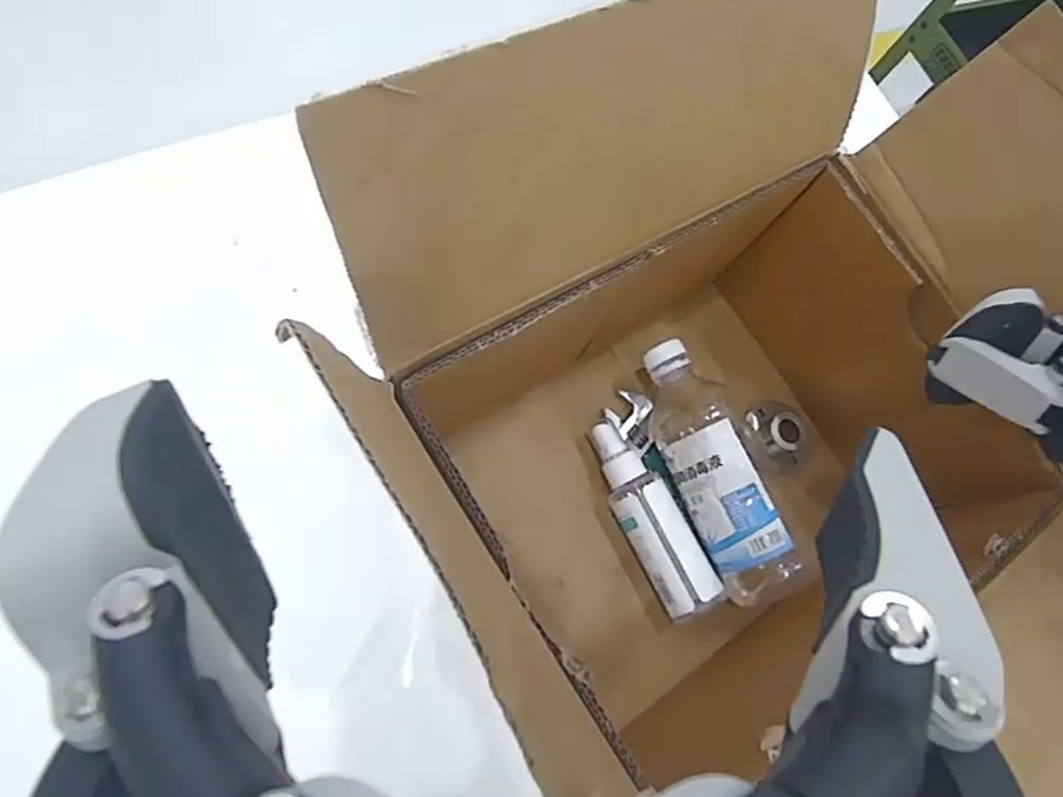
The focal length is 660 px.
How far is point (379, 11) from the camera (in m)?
1.310
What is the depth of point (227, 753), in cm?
6.5
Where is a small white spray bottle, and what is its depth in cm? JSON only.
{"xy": [643, 504], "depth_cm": 43.0}
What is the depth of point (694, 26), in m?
0.270
